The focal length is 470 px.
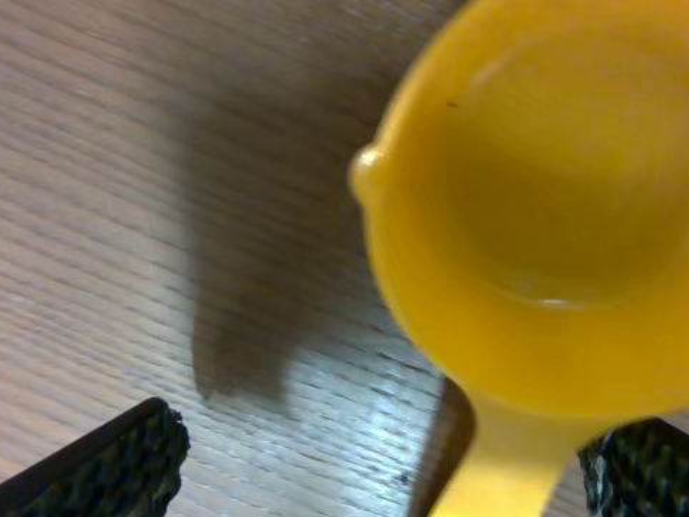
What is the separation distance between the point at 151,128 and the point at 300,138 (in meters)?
0.03

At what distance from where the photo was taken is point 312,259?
0.10m

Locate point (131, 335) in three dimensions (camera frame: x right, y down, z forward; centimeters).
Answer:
(-4.7, 1.7, 10.8)

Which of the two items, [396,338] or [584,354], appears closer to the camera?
[584,354]

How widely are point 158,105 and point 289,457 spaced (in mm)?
82

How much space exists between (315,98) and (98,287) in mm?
63

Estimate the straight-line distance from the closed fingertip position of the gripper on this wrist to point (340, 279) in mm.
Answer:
30

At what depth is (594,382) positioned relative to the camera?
73 millimetres

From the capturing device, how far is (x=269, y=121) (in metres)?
0.09

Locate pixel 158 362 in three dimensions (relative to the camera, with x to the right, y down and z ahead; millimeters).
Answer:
(-42, 24, 109)

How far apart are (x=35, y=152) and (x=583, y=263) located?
0.11m

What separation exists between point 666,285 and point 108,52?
0.11m

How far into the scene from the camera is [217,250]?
0.10 metres

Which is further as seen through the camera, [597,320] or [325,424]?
[325,424]

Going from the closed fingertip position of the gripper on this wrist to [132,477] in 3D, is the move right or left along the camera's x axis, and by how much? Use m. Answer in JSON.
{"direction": "left", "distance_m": 0.043}

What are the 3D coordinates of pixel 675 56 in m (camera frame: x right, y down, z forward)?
(0.056, -0.034, 0.074)

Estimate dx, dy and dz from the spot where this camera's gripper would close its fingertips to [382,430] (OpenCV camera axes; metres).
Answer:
(0.002, 0.005, 0.011)

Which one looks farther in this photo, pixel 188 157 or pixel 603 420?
pixel 188 157

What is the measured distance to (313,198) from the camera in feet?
0.30

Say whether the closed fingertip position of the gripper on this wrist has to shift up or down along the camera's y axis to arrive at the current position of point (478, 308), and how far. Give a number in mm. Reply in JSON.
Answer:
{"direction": "up", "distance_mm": 25}

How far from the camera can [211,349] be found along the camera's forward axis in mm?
106

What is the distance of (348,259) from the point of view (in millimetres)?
95

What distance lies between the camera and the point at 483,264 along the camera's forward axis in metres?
0.09

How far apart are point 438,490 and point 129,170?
0.10m

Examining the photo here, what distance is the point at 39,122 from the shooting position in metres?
0.10
